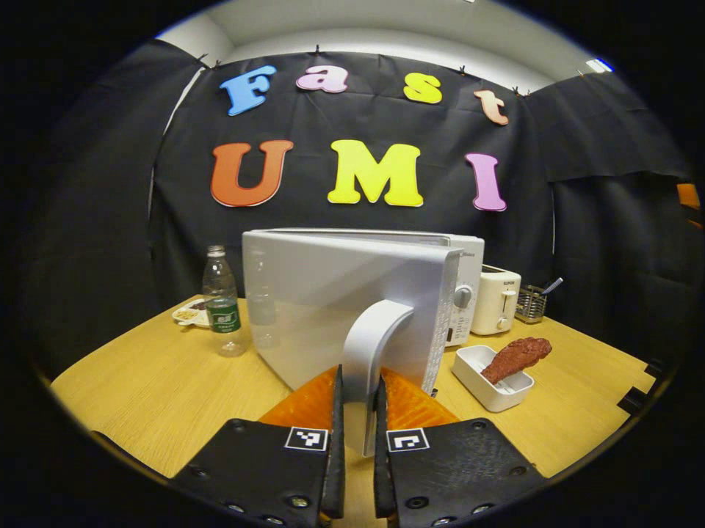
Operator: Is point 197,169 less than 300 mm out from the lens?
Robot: No.
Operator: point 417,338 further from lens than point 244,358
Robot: No.
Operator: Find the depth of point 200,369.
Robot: ~284 mm.
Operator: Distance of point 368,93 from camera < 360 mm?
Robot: No.
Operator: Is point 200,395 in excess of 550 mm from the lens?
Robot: No.
